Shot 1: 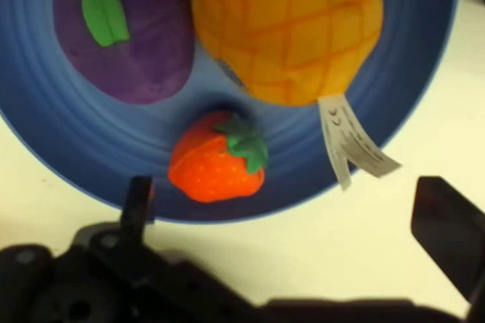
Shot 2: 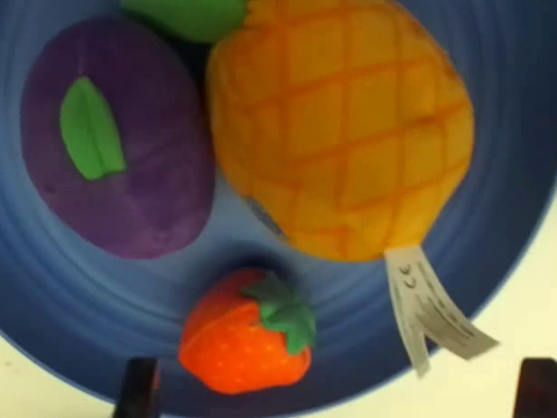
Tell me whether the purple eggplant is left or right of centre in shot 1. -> left
